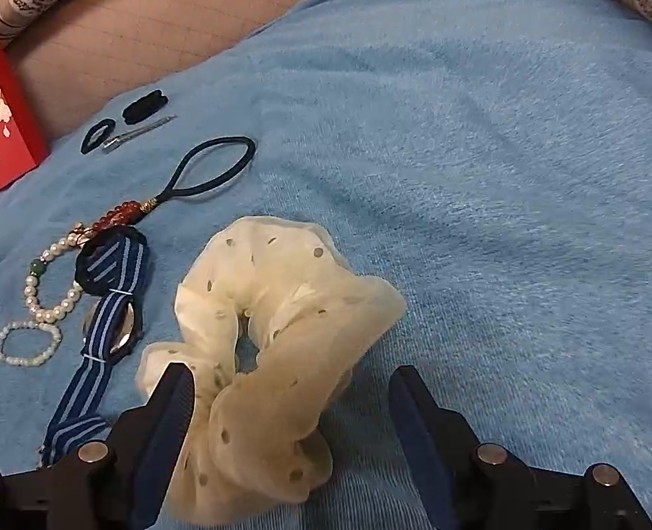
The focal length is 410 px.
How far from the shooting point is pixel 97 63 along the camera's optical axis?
0.455 meters

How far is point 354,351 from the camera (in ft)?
0.410

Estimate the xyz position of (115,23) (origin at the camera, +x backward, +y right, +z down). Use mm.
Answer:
(-422, -272, -325)

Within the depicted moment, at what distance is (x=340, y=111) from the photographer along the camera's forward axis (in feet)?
0.838

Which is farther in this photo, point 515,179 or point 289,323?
point 515,179

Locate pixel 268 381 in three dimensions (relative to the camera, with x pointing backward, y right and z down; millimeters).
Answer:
(-118, -17, 35)

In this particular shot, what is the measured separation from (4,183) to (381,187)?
1.787 ft

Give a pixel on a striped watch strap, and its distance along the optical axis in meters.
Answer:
[104,338], 0.205 meters

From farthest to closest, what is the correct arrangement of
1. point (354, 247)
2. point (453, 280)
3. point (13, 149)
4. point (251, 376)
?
1. point (13, 149)
2. point (354, 247)
3. point (453, 280)
4. point (251, 376)

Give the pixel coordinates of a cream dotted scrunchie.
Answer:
[270,358]

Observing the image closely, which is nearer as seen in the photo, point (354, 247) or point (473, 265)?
point (473, 265)

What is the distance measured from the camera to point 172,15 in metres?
0.428

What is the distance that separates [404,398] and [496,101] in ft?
0.631

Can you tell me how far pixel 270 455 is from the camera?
11.3 centimetres

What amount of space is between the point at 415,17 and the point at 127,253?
0.302 metres

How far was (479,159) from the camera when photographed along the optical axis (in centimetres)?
19.5

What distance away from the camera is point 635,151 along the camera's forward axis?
162 mm

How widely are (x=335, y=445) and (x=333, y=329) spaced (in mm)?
48

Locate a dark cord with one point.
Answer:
[191, 185]

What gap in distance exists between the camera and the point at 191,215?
24.9 centimetres
